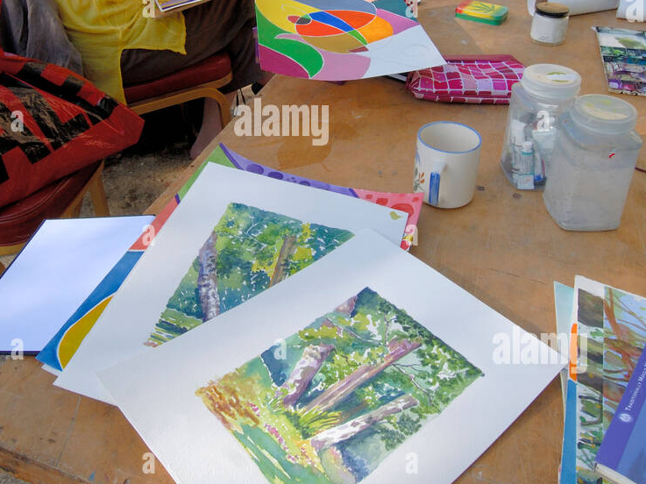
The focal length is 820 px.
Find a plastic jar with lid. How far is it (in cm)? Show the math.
Pixel: (592, 163)
Endpoints: (578, 231), (606, 95)
Apparent size = √((606 − 578)² + (231 − 95)²) = 139 px
Real size ≈ 15.0 cm
Distance = focal length × real size / apparent size = 820 × 15.0 / 139 = 88.5 cm
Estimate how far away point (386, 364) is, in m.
0.762
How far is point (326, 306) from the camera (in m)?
0.809
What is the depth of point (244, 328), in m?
0.791
